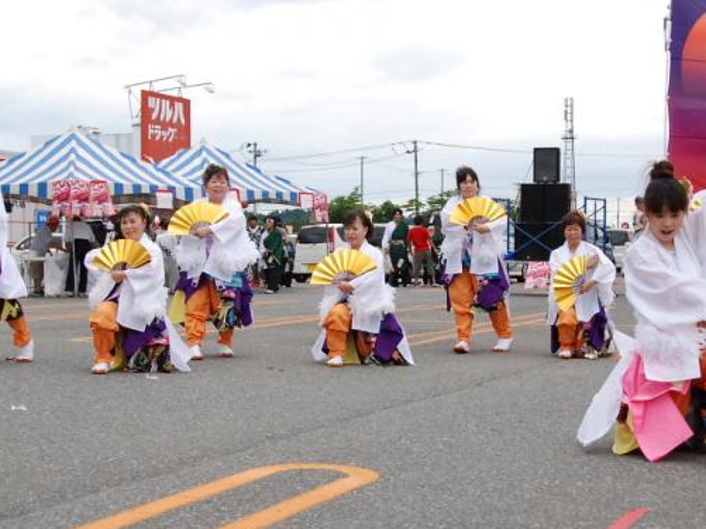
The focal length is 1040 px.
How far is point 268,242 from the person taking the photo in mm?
23239

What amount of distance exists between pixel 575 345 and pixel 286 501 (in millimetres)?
6056

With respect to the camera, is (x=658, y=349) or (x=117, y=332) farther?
(x=117, y=332)

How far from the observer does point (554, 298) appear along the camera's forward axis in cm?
971

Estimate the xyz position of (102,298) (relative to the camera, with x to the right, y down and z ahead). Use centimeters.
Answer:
(-199, 28, 831)

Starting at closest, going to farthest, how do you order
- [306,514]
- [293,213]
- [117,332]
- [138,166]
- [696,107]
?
[306,514]
[117,332]
[696,107]
[138,166]
[293,213]

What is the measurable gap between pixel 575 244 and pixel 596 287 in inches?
22.0

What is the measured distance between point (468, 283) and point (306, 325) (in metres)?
3.59

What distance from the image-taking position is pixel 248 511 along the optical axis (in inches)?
153

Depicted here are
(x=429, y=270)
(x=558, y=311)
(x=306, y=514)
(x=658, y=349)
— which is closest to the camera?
(x=306, y=514)

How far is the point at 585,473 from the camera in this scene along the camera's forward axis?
4.55m

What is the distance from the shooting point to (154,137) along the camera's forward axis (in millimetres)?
38728

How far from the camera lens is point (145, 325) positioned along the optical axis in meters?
8.15

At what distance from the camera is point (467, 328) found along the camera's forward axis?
10.1 meters

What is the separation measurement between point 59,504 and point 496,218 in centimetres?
682

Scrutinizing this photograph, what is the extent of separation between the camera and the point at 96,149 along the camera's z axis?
21.2m

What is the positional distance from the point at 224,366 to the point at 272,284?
14420 mm

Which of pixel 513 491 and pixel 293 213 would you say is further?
pixel 293 213

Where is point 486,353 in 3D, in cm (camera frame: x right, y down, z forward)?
(129, 86, 992)

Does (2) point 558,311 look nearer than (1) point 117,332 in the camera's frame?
No

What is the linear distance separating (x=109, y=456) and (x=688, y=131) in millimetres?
12038

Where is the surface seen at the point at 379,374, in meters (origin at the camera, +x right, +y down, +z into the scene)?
(0.21, 0.87, 8.18)

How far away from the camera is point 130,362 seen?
8.27m
